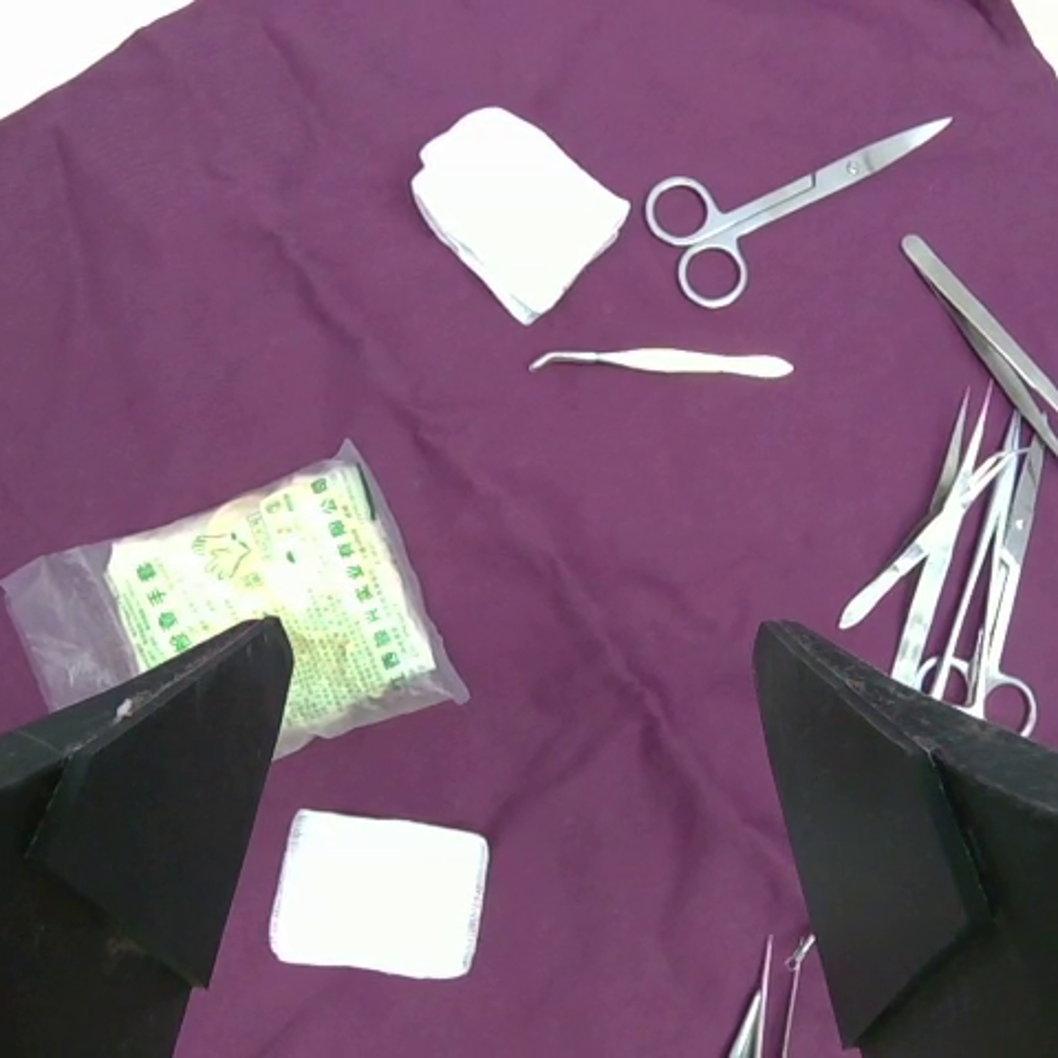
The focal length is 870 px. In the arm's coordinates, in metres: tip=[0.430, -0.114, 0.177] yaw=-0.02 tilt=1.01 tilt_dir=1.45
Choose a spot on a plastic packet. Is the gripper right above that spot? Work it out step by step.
Plastic packet: pixel (305, 549)
Spot straight below the gripper: (460, 638)
Offset right in the image ≈ -0.053 m
Offset up in the image ≈ 0.028 m
Image right, in the arm's axes = (cos(yaw), sin(yaw)) = (cos(-0.02), sin(-0.02)) = (1.000, -0.020)
Image up, in the arm's axes = (-sin(yaw), cos(yaw)) = (0.020, 1.000)
Move = offset right × image right + offset up × image up = -0.053 × (1.000, -0.020) + 0.028 × (0.020, 1.000) = (-0.052, 0.029) m
Target = tip + move = (0.430, -0.114) + (-0.052, 0.029) = (0.378, -0.085) m
Length of the move = √((-0.052)² + 0.029²) = 0.060 m
Lined up (within 0.02 m)? 0.060 ≥ 0.02, so no
